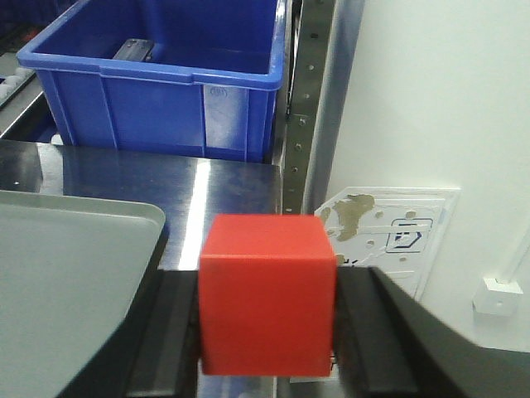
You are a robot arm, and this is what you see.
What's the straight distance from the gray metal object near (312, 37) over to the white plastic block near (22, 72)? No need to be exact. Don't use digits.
twenty-four inches
